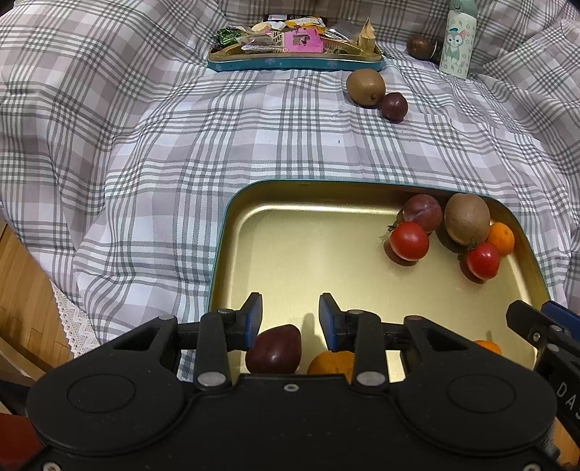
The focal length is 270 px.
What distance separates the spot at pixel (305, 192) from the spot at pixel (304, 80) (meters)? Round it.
around 0.20 m
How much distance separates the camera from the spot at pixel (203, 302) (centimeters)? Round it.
around 22 cm
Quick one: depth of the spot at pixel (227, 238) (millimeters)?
around 224 mm
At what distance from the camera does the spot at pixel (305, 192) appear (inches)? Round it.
around 10 in
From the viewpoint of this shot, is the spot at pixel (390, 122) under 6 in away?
nope
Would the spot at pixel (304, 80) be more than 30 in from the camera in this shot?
nope
